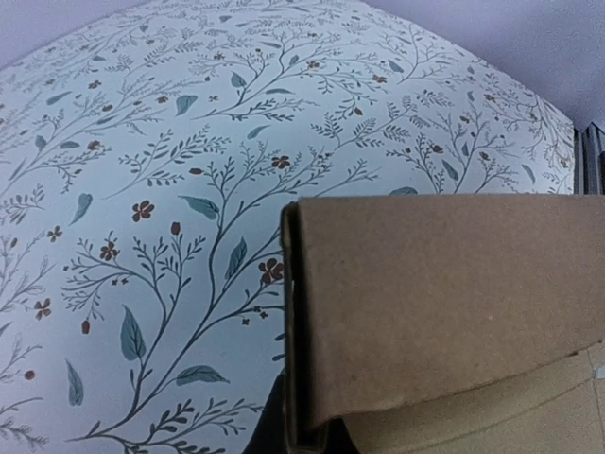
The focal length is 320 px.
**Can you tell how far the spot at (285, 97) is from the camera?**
From where the picture was taken, the spot at (285, 97) is about 28.4 cm away.

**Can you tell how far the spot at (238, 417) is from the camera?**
From where the picture was taken, the spot at (238, 417) is about 13.6 cm away.

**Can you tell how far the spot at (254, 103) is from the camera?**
From where the picture was taken, the spot at (254, 103) is about 27.5 cm away.

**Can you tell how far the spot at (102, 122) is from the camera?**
From where the picture was taken, the spot at (102, 122) is about 24.5 cm away.

